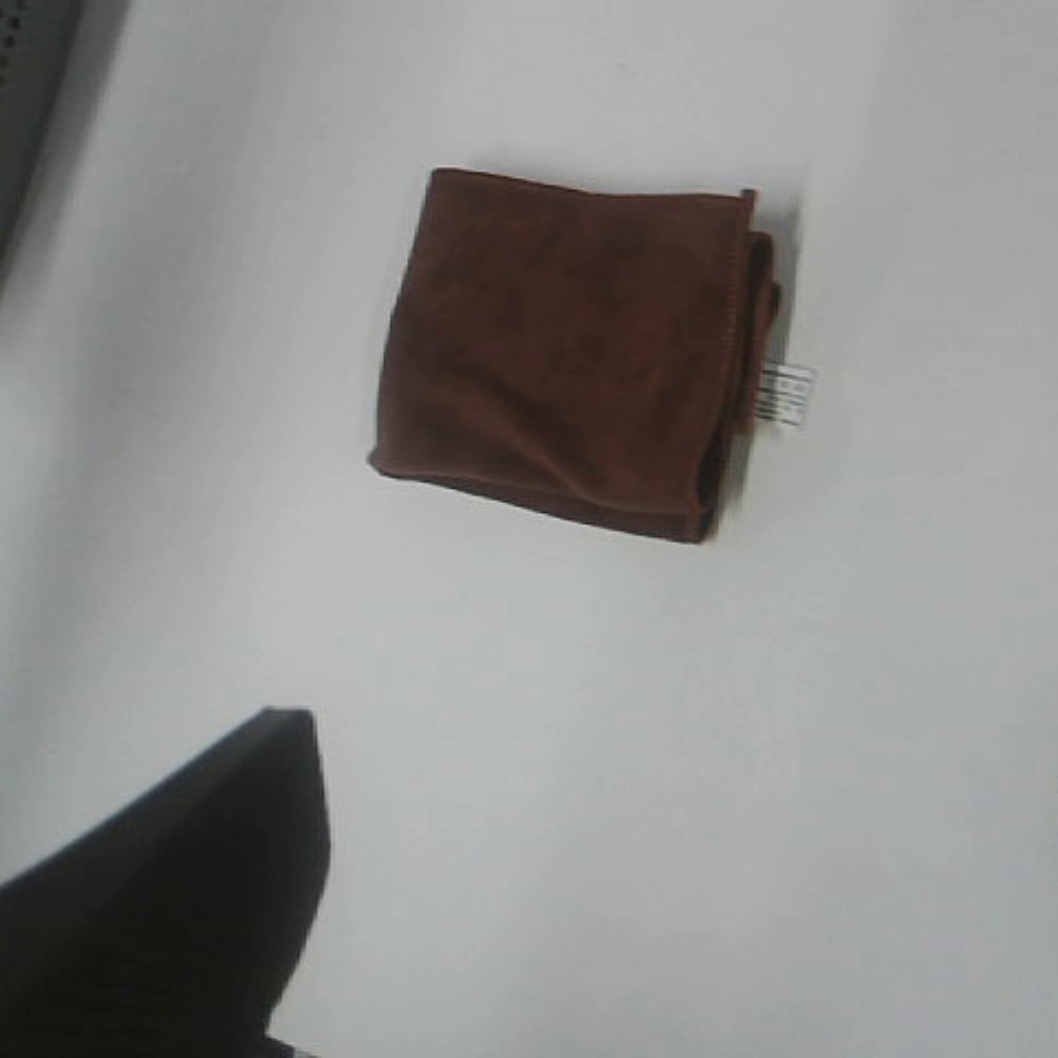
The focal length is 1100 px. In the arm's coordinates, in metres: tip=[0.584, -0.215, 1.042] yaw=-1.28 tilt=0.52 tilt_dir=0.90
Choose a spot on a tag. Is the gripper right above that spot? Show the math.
Tag: pixel (787, 395)
Where the gripper would land: (915, 618)
Offset right in the image: about -0.049 m
Offset up in the image: about 0.087 m
Image right, in the arm's axes = (cos(yaw), sin(yaw)) = (cos(-1.28), sin(-1.28)) = (0.287, -0.958)
Image up, in the arm's axes = (-sin(yaw), cos(yaw)) = (0.958, 0.287)
Move = offset right * image right + offset up * image up = -0.049 * (0.287, -0.958) + 0.087 * (0.958, 0.287) = (0.069, 0.072) m
Target = tip + move = (0.584, -0.215) + (0.069, 0.072) = (0.653, -0.143) m
Length of the move = sqrt(0.069^2 + 0.072^2) = 0.100 m
Lined up (within 0.02 m)? 0.100 >= 0.02, so no
